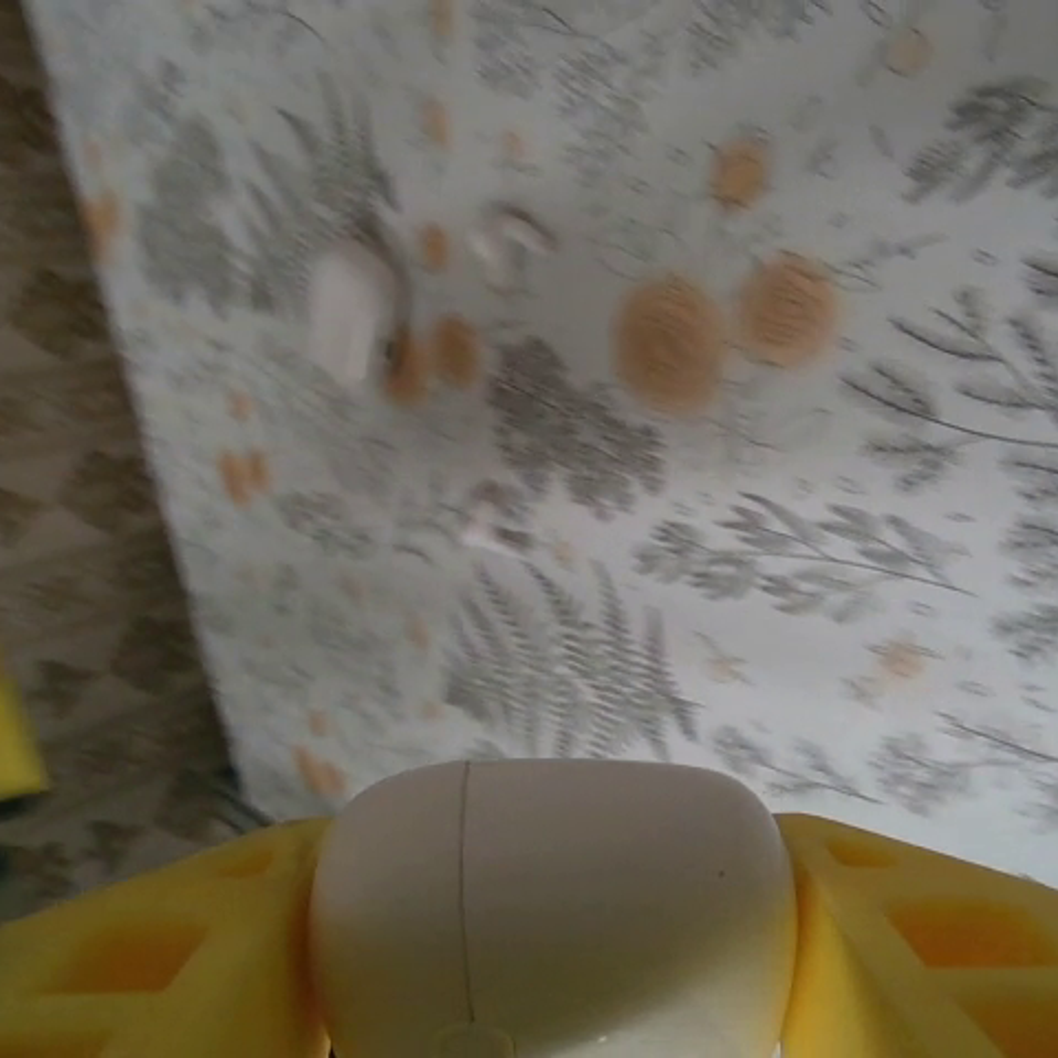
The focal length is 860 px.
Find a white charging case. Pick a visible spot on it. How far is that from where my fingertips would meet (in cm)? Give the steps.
Where the fingertips would meet: pixel (550, 856), depth: about 9.3 cm
White charging case: pixel (530, 909), depth: about 7.3 cm
Ahead = object depth - fingertip depth = 7.3 - 9.3 = -2.0 cm
Right of the fingertips: about -0.2 cm
Down from the fingertips: about -0.3 cm
Total distance = sqrt(ahead^2 + right^2 + down^2) = sqrt((-2.0)^2 + (-0.2)^2 + (-0.3)^2) = 2.0 cm
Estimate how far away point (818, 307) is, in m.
0.220
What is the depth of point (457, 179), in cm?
30.8
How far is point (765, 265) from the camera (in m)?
0.228
